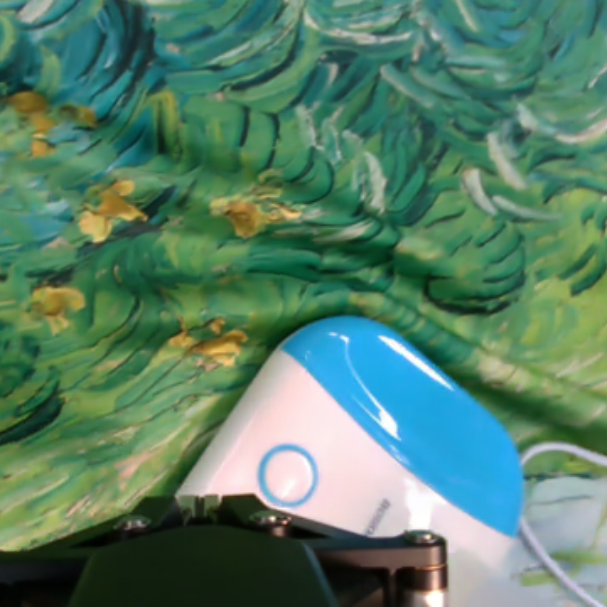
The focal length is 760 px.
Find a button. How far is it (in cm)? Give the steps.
Position in the image: (287, 466)
Edges: (258, 476), (316, 476)
Apparent span = 316 - 258 = 58 px
Actual span ≈ 2.5 cm
Depth = focal length × actual span / apparent span = 760 × 2.5 / 58 = 32.8 cm
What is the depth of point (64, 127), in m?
0.316
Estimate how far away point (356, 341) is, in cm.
34.6
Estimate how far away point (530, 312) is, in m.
0.402
